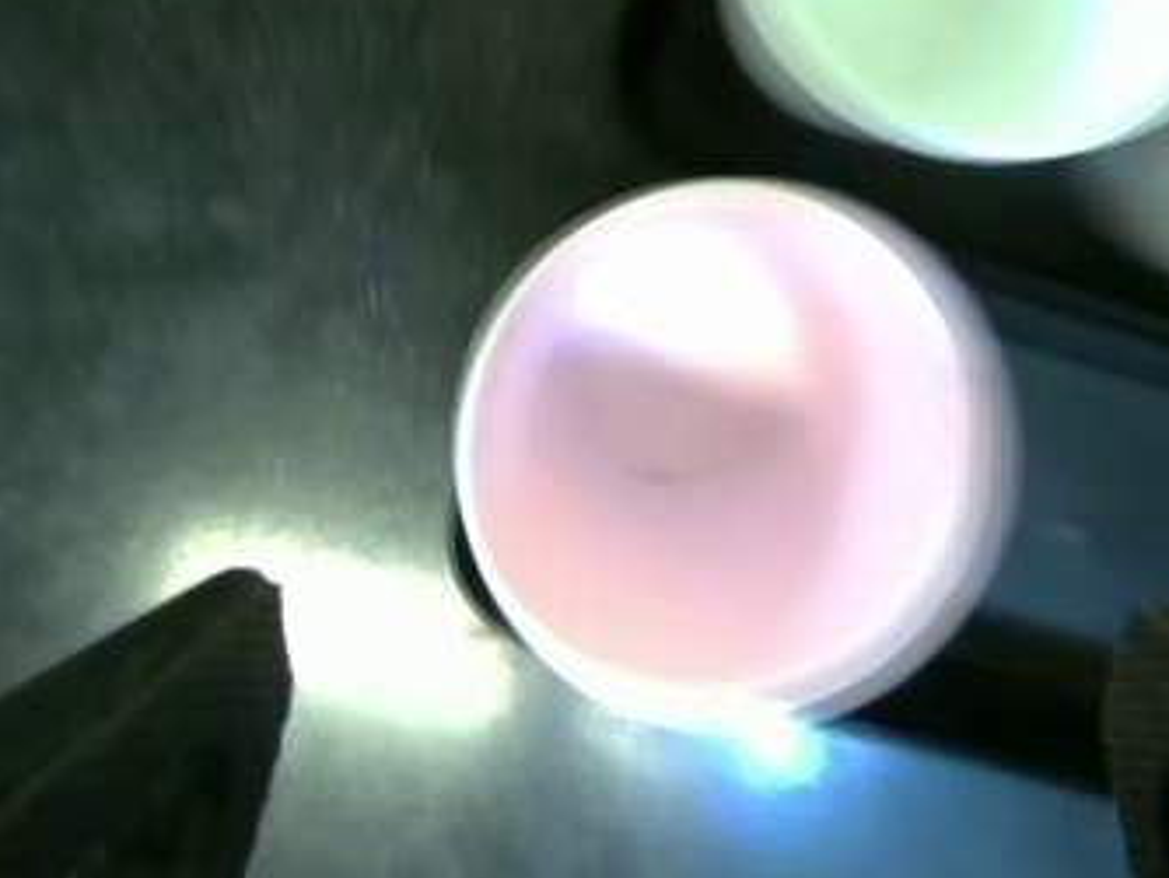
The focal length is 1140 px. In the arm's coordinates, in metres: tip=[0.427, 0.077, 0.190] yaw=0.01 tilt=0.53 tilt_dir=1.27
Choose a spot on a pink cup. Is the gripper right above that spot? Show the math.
Pink cup: pixel (715, 596)
Spot straight below the gripper: (586, 550)
Gap right in the picture ≈ 0.021 m
Gap up in the picture ≈ -0.008 m
Picture right, in the arm's axes = (cos(yaw), sin(yaw)) = (cos(0.01), sin(0.01)) = (1.000, 0.010)
Picture up, in the arm's axes = (-sin(yaw), cos(yaw)) = (-0.010, 1.000)
Move = gap right × picture right + gap up × picture up = 0.021 × (1.000, 0.010) + (-0.008) × (-0.010, 1.000) = (0.021, -0.008) m
Goal = tip + move = (0.427, 0.077) + (0.021, -0.008) = (0.448, 0.069) m
Length of the move = √(0.021² + (-0.008)²) = 0.022 m
Lined up (within 0.02 m)? 0.022 ≥ 0.02, so no
